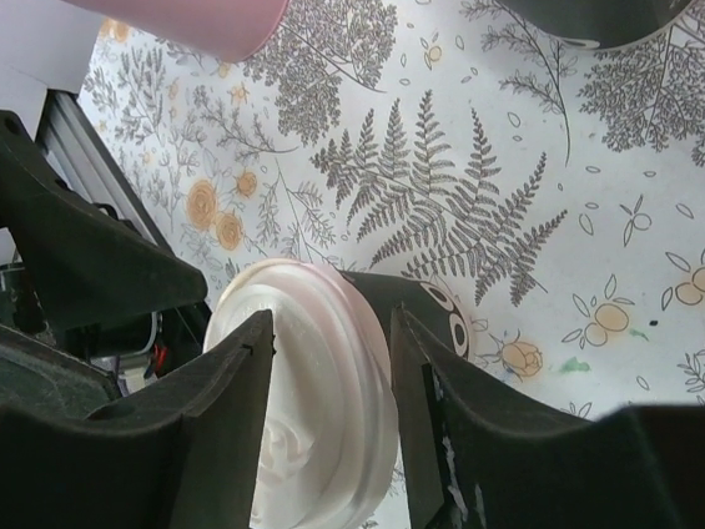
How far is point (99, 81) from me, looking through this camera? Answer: ~491 millimetres
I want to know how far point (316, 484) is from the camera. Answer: ~147 millimetres
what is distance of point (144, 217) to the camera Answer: ~444 millimetres
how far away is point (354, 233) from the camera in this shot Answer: ~292 millimetres
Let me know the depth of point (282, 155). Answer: ~329 millimetres
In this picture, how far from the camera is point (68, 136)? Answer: ~542 millimetres
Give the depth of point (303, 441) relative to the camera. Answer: ~150 millimetres
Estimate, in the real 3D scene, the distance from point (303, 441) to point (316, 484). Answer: ~13 millimetres
